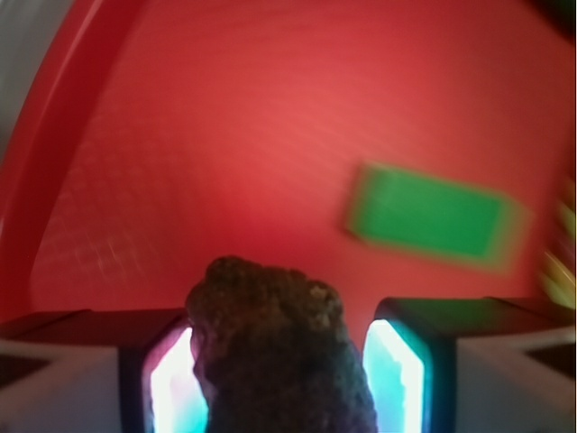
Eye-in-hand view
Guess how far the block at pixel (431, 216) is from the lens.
Approx. 5.0 inches

